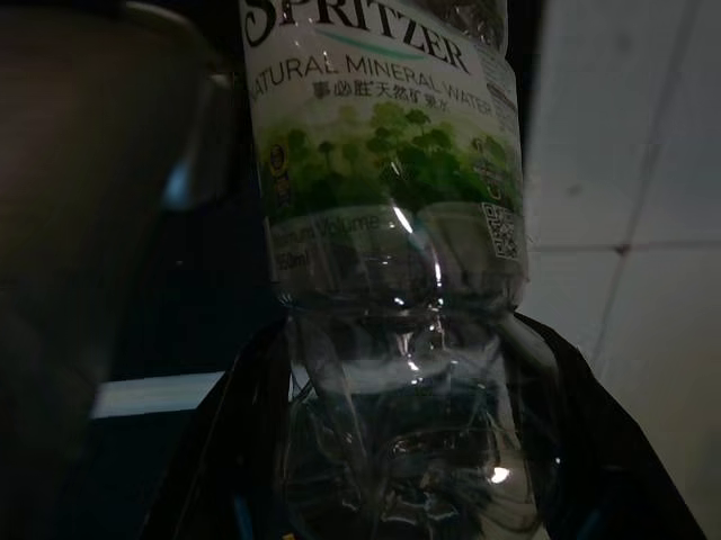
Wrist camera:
Could you estimate how far the point at x=257, y=411 is from the camera? Answer in metres. Use a full sentence.
=> The estimated depth of the point at x=257, y=411 from the camera is 0.080 m.
The point at x=201, y=414 vs the point at x=679, y=56, which is nearer the lens? Use a full sentence.
=> Of the point at x=201, y=414 and the point at x=679, y=56, the lower depth value goes to the point at x=201, y=414.
Camera distance of the point at x=573, y=412? Answer in metres. Use a full sentence.
=> The camera sees the point at x=573, y=412 at a depth of 0.075 m.
At what distance from the camera does the point at x=612, y=302 appear? Answer in metres. Use a full sentence.
=> Looking through the camera, the point at x=612, y=302 is about 0.783 m away.
Depth of the point at x=594, y=419 from the viewer? Answer in metres. Tell me briefly.
=> The point at x=594, y=419 is at a depth of 0.073 m.
Find the distance between the point at x=657, y=168 and the camera. Answer in metres. Use a full sentence.
=> By my estimate, the point at x=657, y=168 is 0.692 m from the camera.
